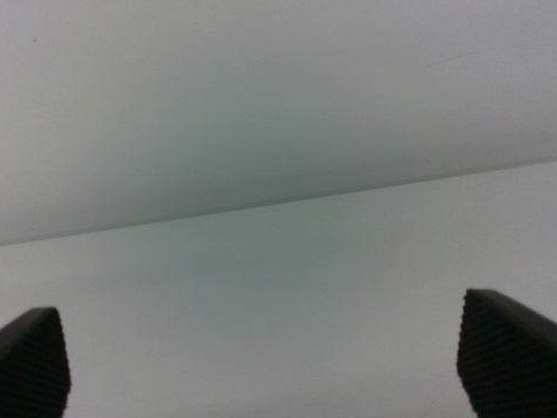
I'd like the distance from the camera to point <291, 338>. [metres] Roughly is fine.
0.41 m
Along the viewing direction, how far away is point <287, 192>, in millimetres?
691 mm
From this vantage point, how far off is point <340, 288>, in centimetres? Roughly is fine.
46 cm
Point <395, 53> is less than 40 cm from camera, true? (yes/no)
No
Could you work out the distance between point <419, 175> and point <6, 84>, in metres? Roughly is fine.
0.52 m
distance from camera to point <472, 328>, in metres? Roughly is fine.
0.11 m
